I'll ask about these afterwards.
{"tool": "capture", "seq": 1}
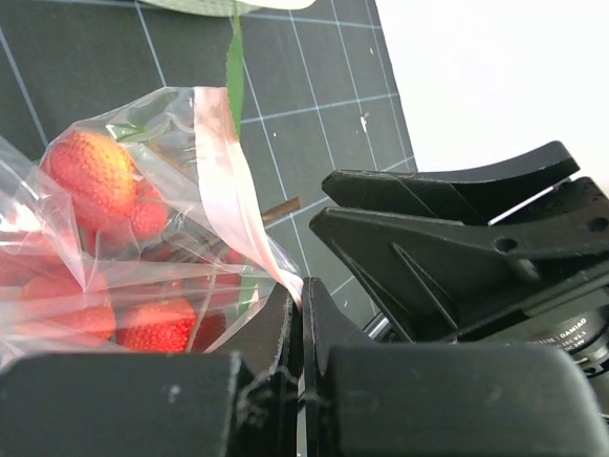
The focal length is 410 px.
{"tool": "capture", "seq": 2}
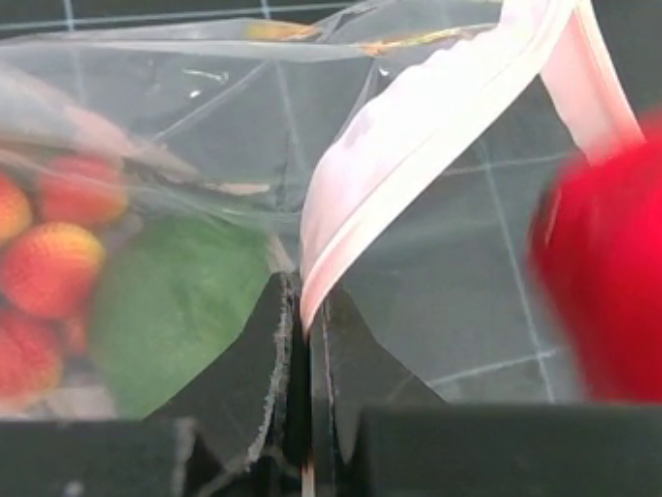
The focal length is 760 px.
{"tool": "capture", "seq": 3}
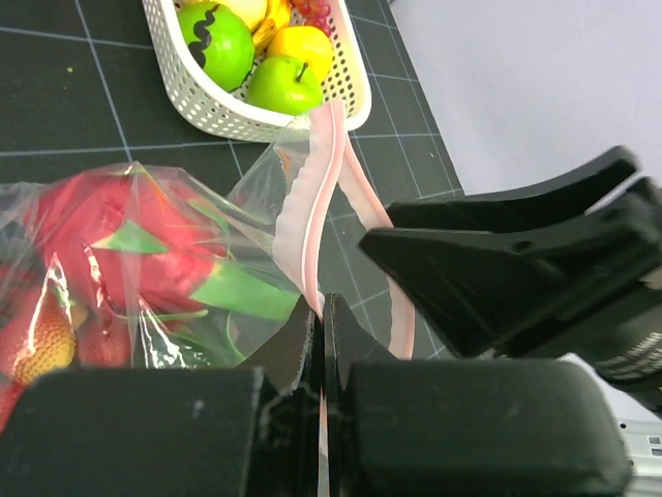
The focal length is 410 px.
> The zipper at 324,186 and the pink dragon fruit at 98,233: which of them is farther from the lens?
the pink dragon fruit
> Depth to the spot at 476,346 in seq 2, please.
40.4 centimeters
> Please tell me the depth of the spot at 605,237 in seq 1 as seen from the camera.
13.8 centimeters
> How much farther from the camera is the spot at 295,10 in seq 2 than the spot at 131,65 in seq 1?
8.8 centimeters
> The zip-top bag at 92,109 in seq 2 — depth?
36.8 centimeters
